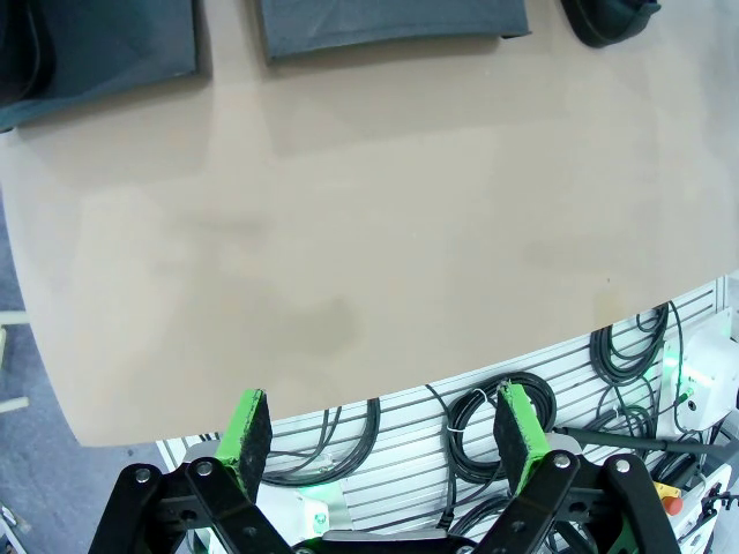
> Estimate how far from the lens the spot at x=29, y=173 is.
29.5 centimetres.
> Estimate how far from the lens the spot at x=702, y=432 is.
66.3 centimetres.
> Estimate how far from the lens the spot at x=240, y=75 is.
31.7 centimetres.
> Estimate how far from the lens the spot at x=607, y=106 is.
37.2 centimetres.
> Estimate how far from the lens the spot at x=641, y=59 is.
37.0 centimetres.
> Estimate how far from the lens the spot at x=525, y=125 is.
36.1 centimetres.
